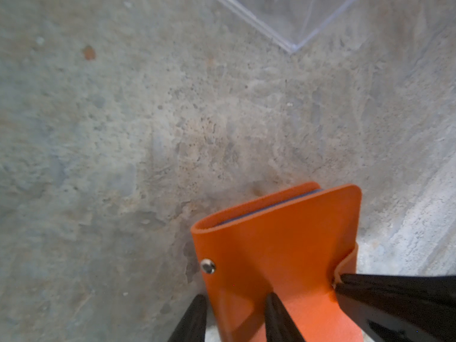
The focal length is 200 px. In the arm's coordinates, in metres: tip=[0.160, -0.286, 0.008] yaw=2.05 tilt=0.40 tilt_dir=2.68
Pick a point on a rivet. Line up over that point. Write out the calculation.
Rivet: pixel (208, 266)
Going straight down, the gripper lands at: (232, 305)
Gap right in the image ≈ -0.012 m
Gap up in the image ≈ 0.024 m
Image right, in the arm's axes = (cos(yaw), sin(yaw)) = (cos(2.05), sin(2.05)) = (-0.461, 0.887)
Image up, in the arm's axes = (-sin(yaw), cos(yaw)) = (-0.887, -0.461)
Move = gap right × image right + gap up × image up = -0.012 × (-0.461, 0.887) + 0.024 × (-0.887, -0.461) = (-0.016, -0.022) m
New position = tip + move = (0.160, -0.286) + (-0.016, -0.022) = (0.144, -0.308) m
Distance to move = √((-0.016)² + (-0.022)²) = 0.027 m
Lined up already (within 0.02 m)? 0.027 ≥ 0.02, so no
